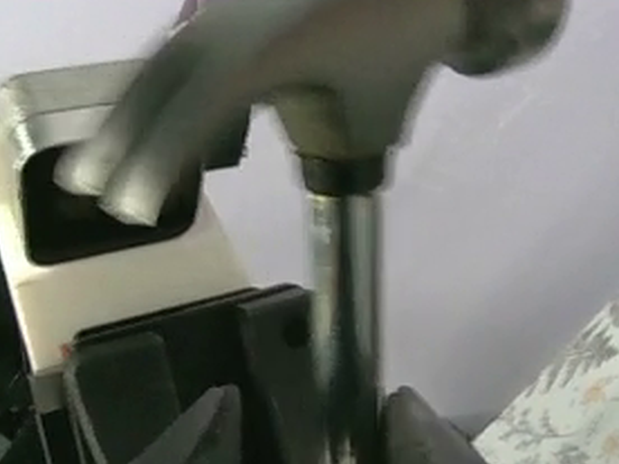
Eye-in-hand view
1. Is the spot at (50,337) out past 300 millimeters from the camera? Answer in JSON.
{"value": false}
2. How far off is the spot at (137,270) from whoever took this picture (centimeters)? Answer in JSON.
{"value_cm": 21.4}
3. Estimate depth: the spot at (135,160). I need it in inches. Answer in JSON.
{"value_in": 3.8}
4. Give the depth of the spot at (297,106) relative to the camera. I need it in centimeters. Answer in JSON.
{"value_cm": 11.1}
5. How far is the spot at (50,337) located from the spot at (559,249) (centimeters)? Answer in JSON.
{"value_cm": 60.5}
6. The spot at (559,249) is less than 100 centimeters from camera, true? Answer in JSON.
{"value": true}
